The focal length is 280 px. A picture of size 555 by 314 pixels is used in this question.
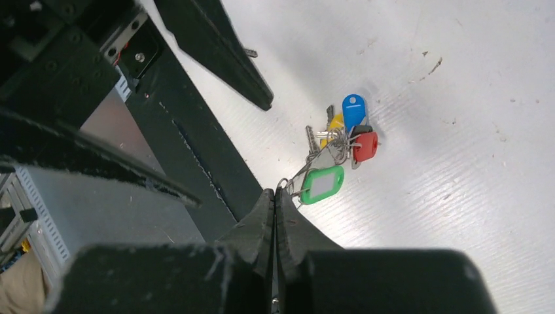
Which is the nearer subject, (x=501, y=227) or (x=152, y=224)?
(x=501, y=227)

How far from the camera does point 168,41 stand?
0.403 metres

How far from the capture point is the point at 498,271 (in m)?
0.266

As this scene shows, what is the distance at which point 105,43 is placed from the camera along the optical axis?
0.485ft

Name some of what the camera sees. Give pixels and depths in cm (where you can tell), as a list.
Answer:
- silver screw [139,57]: 41.8 cm
- springy keyring [335,139]

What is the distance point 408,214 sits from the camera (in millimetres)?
294

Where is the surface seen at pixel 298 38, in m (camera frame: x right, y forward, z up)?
(0.024, 0.323, 0.138)

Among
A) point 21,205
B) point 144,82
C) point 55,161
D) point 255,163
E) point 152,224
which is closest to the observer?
point 55,161

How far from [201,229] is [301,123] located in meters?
0.218

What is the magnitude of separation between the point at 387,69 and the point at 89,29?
0.254 meters

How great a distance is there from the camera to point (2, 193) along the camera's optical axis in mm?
653

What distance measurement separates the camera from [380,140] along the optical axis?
297 millimetres

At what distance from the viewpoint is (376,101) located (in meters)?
0.295

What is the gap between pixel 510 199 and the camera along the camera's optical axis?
256mm

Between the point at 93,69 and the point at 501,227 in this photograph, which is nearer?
the point at 93,69

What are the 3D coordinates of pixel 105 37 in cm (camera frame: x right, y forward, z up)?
(-9.1, 14.8, 6.4)

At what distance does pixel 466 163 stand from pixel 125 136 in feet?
1.550

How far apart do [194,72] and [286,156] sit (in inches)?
6.92
